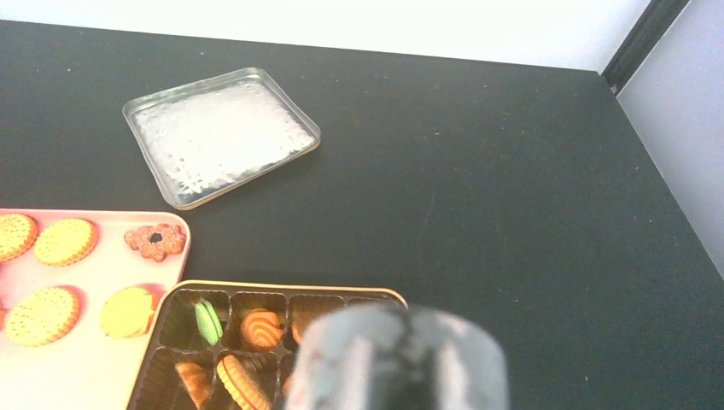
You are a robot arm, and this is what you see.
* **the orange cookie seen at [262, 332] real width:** 33 mm
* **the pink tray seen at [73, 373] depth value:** 277 mm
